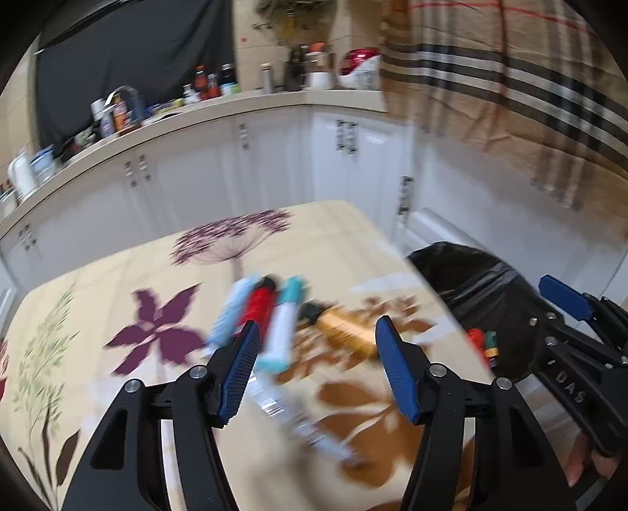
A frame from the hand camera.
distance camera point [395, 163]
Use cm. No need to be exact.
Approximately 62 centimetres.
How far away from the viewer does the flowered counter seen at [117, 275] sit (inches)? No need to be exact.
Close to 10 inches.
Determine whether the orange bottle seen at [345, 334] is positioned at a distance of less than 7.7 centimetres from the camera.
No.
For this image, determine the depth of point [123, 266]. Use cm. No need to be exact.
It's about 27 centimetres away.
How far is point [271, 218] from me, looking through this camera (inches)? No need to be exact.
I'd estimate 13 inches.
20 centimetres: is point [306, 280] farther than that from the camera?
Yes.
